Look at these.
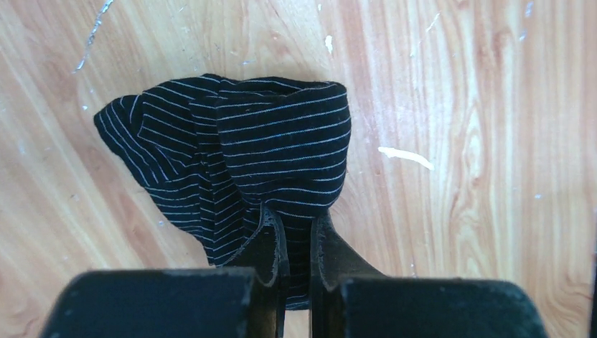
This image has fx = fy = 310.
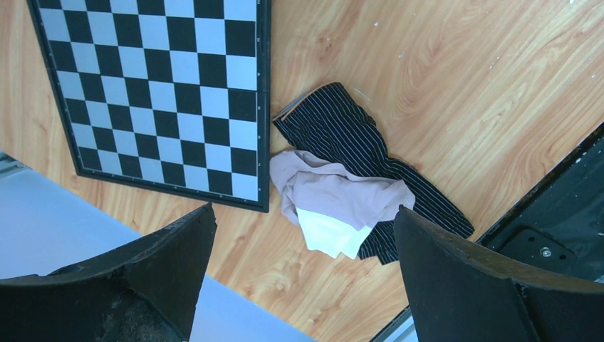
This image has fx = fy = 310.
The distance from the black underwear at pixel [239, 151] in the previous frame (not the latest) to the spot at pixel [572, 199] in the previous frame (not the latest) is 19.7 cm.
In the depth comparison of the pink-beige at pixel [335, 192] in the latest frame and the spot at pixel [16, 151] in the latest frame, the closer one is the pink-beige at pixel [335, 192] in the latest frame.
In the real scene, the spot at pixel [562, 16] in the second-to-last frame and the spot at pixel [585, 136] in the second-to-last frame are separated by 6.7 cm, point to point.
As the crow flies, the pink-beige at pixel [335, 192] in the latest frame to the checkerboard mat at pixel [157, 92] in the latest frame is 25.2 cm.
